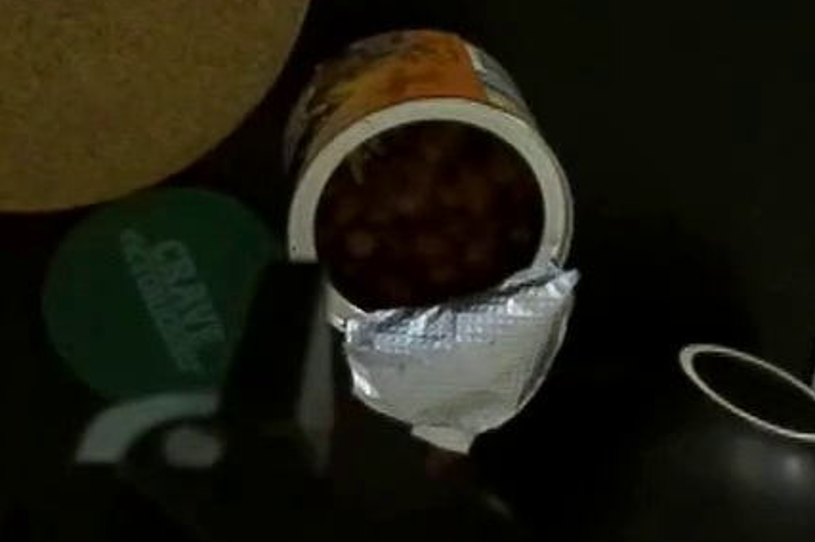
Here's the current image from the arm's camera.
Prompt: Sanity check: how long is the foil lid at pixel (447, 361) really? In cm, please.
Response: roughly 6.3 cm

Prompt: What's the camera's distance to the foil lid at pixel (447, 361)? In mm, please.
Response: roughly 418 mm

